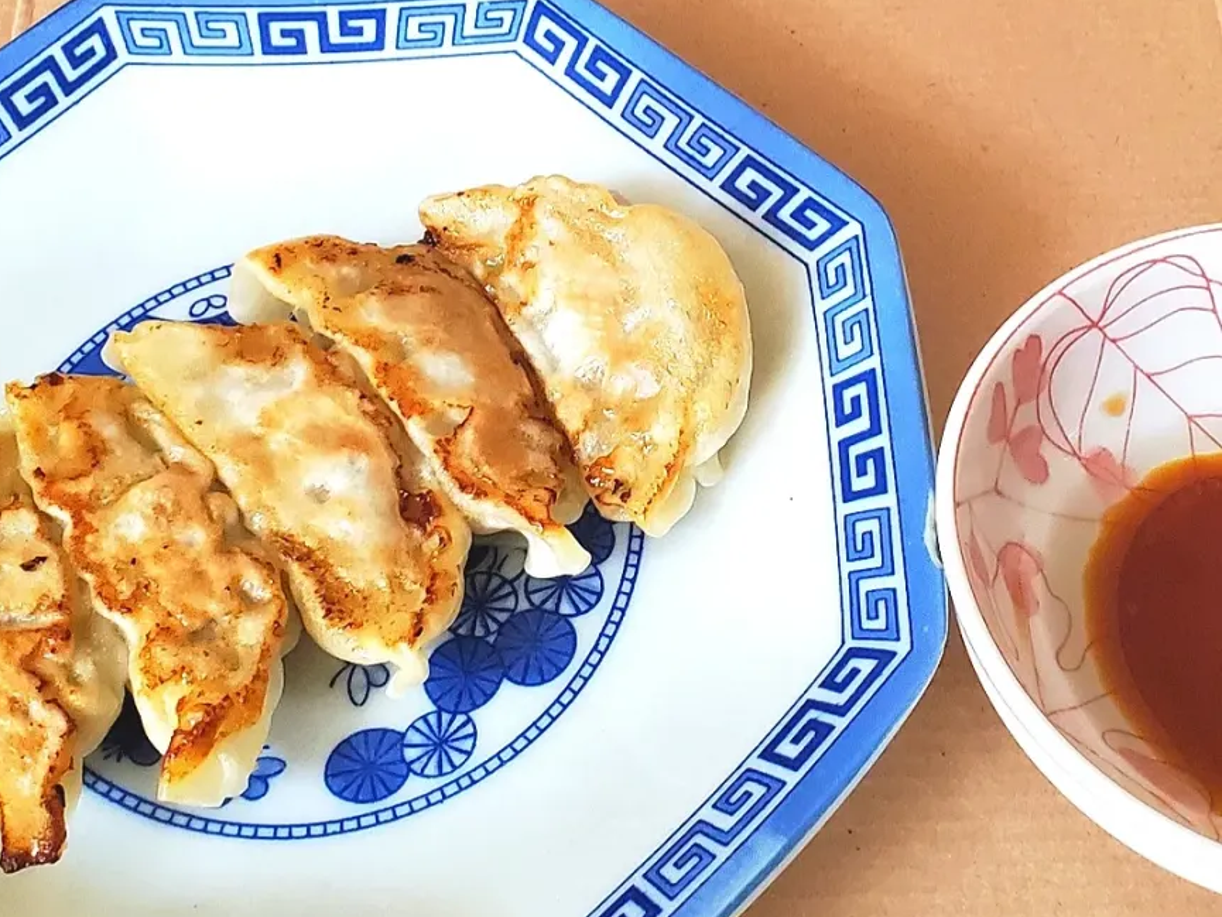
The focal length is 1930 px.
The estimated depth of the dumpling located at (x=160, y=572) from the camera is 356 mm.
The longest side of the dumpling located at (x=160, y=572) is approximately 82 mm.
